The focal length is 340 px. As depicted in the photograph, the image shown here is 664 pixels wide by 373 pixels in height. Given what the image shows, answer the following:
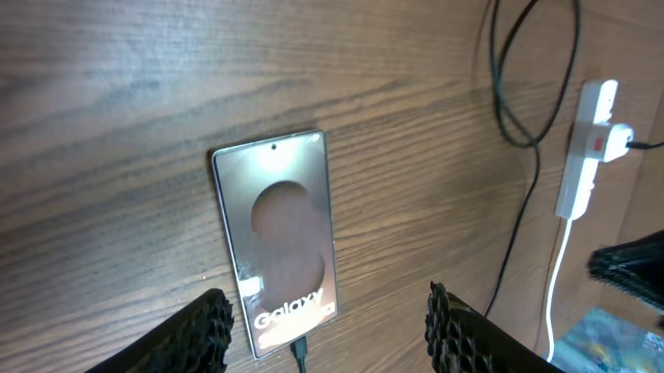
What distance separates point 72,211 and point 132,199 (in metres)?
0.027

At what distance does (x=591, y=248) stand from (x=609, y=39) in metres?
0.438

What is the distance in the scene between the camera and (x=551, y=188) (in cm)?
49.9

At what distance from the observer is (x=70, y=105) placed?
156 millimetres

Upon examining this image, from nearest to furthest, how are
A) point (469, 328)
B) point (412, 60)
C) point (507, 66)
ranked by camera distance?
point (469, 328) → point (412, 60) → point (507, 66)

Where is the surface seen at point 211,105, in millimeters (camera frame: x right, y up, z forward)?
(-70, 47, 192)

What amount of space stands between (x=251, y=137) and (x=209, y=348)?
14.7 centimetres

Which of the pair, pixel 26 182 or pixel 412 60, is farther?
pixel 412 60

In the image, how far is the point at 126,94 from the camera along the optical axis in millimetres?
168

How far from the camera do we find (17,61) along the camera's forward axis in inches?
5.61

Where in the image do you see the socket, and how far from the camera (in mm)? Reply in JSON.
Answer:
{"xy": [584, 145], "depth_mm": 478}

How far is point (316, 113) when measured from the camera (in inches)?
9.22

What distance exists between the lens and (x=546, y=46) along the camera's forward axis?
0.386m

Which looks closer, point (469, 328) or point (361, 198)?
point (469, 328)

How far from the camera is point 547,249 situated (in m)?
0.558

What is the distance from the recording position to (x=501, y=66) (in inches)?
13.48

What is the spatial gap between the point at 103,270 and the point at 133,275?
1.5cm

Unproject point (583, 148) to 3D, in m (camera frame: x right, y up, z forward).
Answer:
(0.359, 0.055, 0.479)
